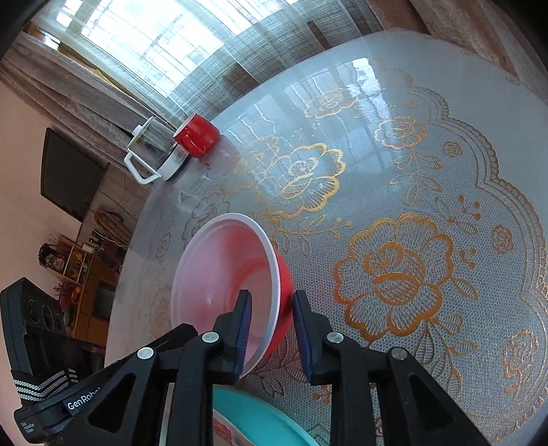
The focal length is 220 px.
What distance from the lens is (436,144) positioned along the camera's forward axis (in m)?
0.147

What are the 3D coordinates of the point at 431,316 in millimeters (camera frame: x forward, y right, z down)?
(97, 97, 55)

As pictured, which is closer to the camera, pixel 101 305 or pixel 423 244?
pixel 423 244

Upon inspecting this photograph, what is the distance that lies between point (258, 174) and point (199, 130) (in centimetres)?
24.7

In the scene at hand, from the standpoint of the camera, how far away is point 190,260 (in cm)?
17.1

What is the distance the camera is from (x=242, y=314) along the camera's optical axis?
0.093 metres

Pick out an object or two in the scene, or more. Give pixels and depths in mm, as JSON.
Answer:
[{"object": "red bowl", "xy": [223, 278], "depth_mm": 180}, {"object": "teal plate", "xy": [261, 417], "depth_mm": 104}]

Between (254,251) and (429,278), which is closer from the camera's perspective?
(429,278)

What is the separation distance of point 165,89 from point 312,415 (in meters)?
1.149

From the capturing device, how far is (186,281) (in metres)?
0.169

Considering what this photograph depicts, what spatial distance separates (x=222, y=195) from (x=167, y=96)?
837mm

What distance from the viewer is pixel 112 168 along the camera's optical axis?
1.137 m

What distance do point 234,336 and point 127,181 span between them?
1588mm

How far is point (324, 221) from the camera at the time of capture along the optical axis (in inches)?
7.21

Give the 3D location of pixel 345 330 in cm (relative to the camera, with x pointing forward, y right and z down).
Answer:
(12.6, 4.8, 7.1)

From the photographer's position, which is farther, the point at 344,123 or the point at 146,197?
the point at 146,197

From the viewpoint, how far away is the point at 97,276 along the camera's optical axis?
6.355 ft

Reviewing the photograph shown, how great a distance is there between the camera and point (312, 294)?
156 millimetres
